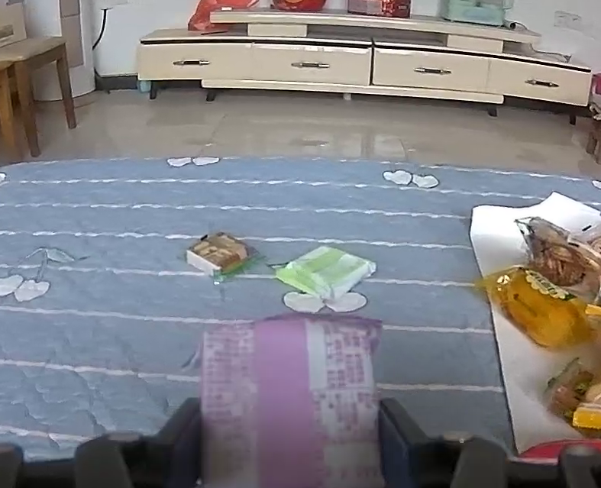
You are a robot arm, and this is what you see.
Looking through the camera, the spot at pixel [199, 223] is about 0.53 m away.
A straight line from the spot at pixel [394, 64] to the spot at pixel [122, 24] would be 1.35 m long.
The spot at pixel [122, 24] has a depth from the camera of 2.65 m.
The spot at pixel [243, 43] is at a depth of 2.52 m.
